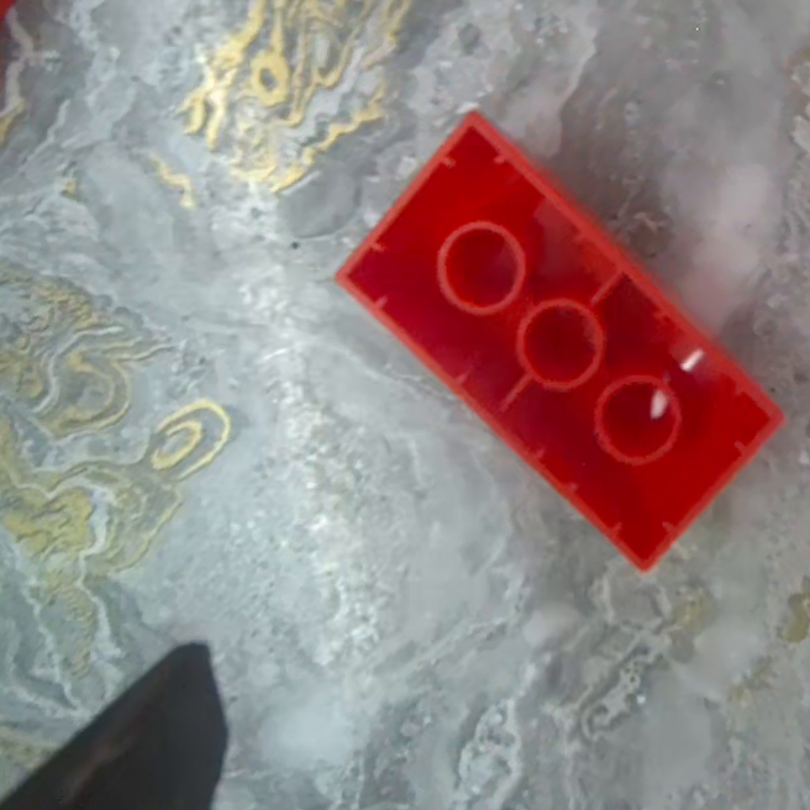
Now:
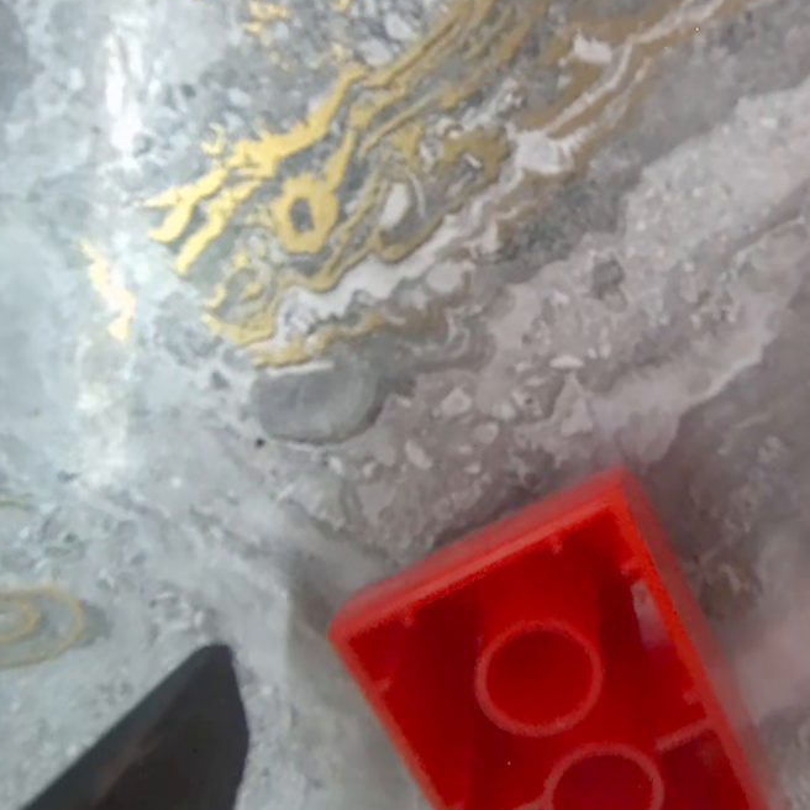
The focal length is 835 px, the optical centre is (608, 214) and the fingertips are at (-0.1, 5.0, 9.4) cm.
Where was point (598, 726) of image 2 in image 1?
[535, 291]
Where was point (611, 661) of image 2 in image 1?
[526, 242]
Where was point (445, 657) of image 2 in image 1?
[414, 272]
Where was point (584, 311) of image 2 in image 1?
[465, 67]
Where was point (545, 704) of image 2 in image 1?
[494, 287]
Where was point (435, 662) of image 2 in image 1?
[409, 277]
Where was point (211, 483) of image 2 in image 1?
[275, 286]
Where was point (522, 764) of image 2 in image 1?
[499, 341]
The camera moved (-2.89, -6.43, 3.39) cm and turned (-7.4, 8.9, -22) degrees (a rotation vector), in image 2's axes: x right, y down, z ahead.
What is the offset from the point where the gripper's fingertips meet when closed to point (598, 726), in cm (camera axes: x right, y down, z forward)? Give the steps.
Match in image 1: (535, 291)
Lens distortion: small
With the camera's turn undone = (535, 291) rotated by (7.4, -8.9, 22) degrees = (401, 127)
Shift in y = 127 - 726 = -599 px
Pixels from centre = 127 - 214 = -87 px
Depth = (focal length × move down - pixels from centre × move ahead) / shift = (835 × (-6.43) - (-87) × 3.39) / (-599) = (-5369.05 - (-294.93)) / (-599) = -5074.12 / (-599) = 8.5 cm
Right of the camera ≈ -0.1 cm
Down from the camera ≈ 4.9 cm
Offset = (right, down, depth) - fingertips = (-0.1, 4.9, 8.5) - (-0.1, 5.0, 9.4) = (0.0, -0.1, -0.9) cm
Between the fingers? yes
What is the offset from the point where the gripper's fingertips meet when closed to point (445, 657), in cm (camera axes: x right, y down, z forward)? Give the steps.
Match in image 1: (414, 272)
Lens distortion: small
With the camera's turn undone = (414, 272) rotated by (7.4, -8.9, 22) degrees = (286, 60)
Shift in y = 60 - 657 = -597 px
Pixels from centre = 60 - 214 = -154 px
Depth = (focal length × move down - pixels from centre × move ahead) / shift = (835 × (-6.43) - (-154) × 3.39) / (-597) = (-5369.05 - (-522.06)) / (-597) = -4846.99 / (-597) = 8.1 cm
Right of the camera ≈ -1.6 cm
Down from the camera ≈ 4.0 cm
Offset = (right, down, depth) - fingertips = (-1.6, 4.0, 8.1) - (-0.1, 5.0, 9.4) = (-1.5, -1.0, -1.3) cm
Between the fingers? maybe
